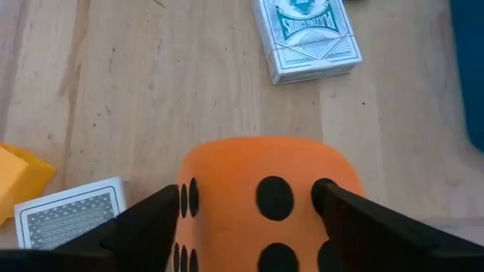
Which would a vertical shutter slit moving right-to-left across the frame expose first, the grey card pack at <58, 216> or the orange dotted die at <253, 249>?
The orange dotted die.
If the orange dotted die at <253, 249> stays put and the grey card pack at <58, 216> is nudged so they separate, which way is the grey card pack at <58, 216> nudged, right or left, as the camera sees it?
Left.
